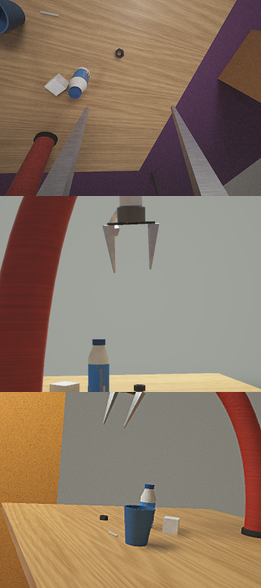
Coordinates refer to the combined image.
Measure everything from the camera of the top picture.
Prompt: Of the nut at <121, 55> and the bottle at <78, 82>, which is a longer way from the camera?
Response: The nut

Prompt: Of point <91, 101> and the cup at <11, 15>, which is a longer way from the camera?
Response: Point <91, 101>

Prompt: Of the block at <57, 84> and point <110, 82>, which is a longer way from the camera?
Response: Point <110, 82>

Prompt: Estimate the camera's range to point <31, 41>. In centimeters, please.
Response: Approximately 35.4 cm

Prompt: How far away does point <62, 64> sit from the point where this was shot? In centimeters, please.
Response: Approximately 40.1 cm

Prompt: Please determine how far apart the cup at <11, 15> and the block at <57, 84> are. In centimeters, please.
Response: Approximately 18.4 cm

